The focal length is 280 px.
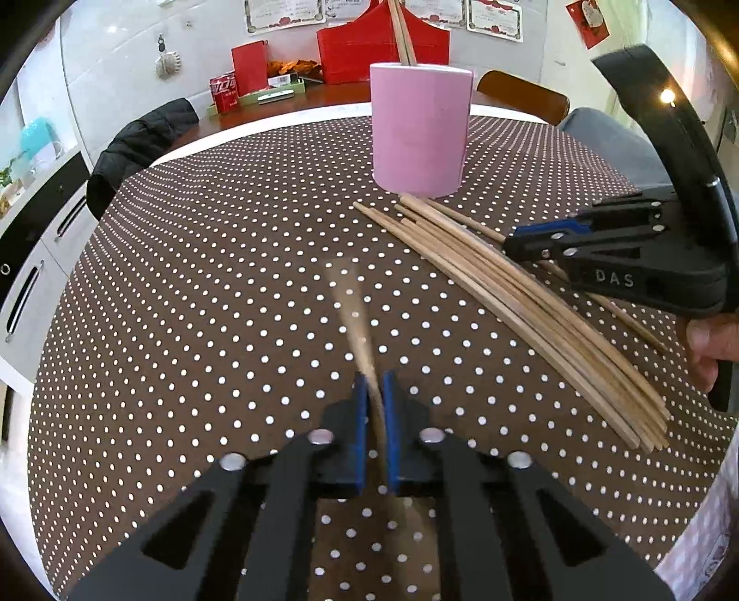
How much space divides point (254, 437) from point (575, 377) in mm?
167

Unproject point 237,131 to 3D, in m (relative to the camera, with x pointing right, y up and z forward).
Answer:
(-0.236, 0.313, 0.386)

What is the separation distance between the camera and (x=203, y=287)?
0.168 meters

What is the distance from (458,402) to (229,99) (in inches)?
32.71

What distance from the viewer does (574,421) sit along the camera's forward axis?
112mm

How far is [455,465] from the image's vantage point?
6.6 cm

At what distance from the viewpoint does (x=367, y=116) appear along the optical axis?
0.378 meters

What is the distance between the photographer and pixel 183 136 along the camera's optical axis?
0.468 m

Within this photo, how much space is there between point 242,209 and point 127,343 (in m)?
0.148

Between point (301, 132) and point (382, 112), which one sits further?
point (301, 132)

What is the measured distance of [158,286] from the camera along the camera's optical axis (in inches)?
6.72

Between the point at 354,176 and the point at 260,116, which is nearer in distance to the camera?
the point at 354,176

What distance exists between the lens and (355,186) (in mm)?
234

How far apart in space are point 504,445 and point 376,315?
3.71 inches

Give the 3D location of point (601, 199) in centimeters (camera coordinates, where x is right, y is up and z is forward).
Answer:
(28.2, 13.6, 24.5)

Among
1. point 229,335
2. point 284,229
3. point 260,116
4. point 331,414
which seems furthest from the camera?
point 260,116

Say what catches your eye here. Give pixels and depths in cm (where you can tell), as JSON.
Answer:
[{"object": "pink cup", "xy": [420, 129], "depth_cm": 17.2}, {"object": "red can", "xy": [224, 93], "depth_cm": 50.3}, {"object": "chair", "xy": [138, 143]}, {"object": "single blurred chopstick", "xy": [355, 323], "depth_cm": 15.0}, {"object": "dotted brown tablecloth", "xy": [208, 301], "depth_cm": 16.1}]

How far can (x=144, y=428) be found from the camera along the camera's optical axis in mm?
110
